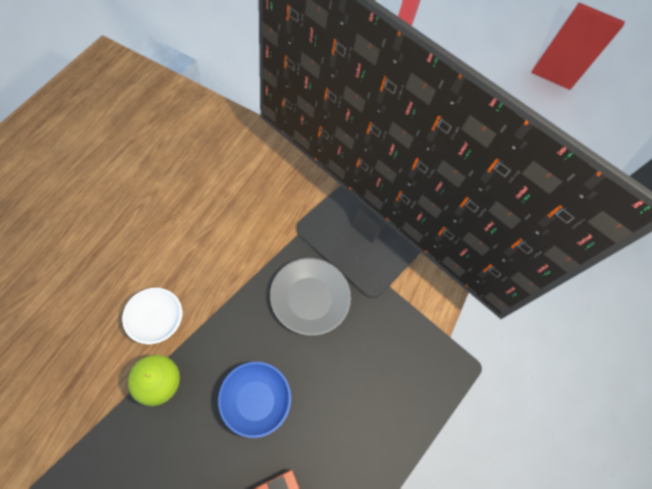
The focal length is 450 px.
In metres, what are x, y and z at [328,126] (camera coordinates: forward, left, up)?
(0.730, -0.003, 0.191)

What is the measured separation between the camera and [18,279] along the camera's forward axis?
0.801 m

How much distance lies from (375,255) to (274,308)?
230 mm

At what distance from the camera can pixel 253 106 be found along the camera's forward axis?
2116 millimetres

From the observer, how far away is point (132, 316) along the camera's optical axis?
2.579 ft

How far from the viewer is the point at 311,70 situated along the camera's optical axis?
26.25 inches

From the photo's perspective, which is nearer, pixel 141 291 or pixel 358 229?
pixel 141 291

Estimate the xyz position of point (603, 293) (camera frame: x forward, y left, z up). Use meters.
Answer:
(1.912, -1.147, -0.205)

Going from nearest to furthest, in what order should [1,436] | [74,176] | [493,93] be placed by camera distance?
[493,93] → [1,436] → [74,176]

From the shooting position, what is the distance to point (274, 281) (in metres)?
0.836

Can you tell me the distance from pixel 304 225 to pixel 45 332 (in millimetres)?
506

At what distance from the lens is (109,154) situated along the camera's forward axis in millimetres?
936

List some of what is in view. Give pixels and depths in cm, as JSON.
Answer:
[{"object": "monitor", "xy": [436, 160], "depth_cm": 60.8}, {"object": "bowl", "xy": [255, 399], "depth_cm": 76.1}, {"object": "plate", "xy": [310, 296], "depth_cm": 85.1}]

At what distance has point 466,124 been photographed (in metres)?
0.534

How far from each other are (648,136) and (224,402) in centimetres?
252.9

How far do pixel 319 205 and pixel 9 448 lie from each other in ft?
2.216

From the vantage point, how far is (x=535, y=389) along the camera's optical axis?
1.703 metres

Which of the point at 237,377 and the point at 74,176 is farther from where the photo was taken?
the point at 74,176
